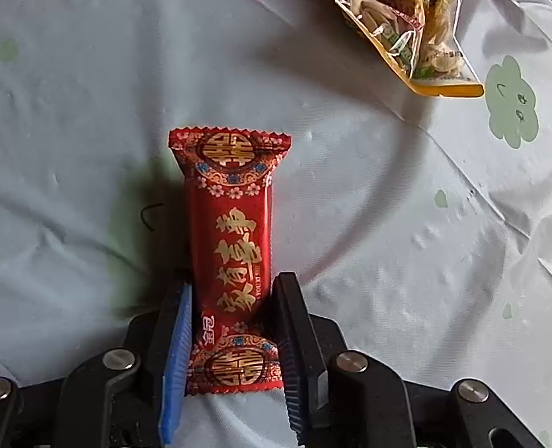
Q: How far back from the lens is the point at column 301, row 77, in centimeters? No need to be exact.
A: 15
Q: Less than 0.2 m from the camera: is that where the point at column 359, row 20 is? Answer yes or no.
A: yes
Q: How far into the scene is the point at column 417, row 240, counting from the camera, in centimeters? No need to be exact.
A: 15
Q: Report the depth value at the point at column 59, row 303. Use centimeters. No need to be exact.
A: 11
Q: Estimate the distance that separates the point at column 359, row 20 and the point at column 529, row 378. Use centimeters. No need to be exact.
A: 17
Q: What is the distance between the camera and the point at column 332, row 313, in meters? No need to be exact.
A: 0.13
